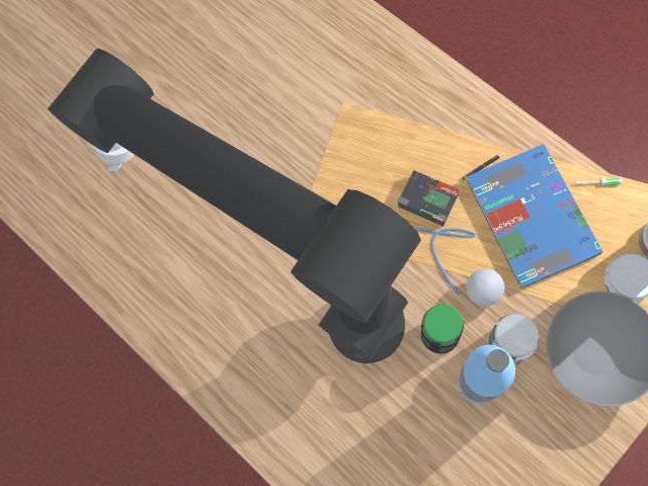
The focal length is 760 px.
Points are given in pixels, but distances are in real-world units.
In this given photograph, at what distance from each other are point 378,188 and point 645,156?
126.5cm

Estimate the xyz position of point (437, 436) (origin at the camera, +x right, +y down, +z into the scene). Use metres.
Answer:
(0.197, 0.336, 1.308)

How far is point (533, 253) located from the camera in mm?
1355

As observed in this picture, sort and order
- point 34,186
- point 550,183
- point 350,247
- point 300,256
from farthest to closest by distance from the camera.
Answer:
point 34,186 → point 550,183 → point 300,256 → point 350,247

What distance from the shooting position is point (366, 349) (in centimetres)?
121.9

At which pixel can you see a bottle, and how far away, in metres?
[486, 374], 1.098 metres

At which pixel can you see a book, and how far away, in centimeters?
[534, 216], 137.4 centimeters

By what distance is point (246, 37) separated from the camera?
5.153ft

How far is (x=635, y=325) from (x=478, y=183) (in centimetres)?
37.2

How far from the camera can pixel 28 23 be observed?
163.8 centimetres

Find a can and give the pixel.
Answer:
(631,276)

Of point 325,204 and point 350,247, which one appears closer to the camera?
point 350,247

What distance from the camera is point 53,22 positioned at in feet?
5.356

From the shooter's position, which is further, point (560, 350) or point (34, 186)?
point (34, 186)

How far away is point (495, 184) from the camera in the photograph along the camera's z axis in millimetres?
1399

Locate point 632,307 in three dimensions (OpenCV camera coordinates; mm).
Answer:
(525, 110, 1278)

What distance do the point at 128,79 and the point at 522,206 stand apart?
2.376ft

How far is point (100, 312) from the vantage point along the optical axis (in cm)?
144.0

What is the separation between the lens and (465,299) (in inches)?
53.92

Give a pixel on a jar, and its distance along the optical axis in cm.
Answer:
(515,336), 123.0 cm

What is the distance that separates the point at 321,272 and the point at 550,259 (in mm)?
669
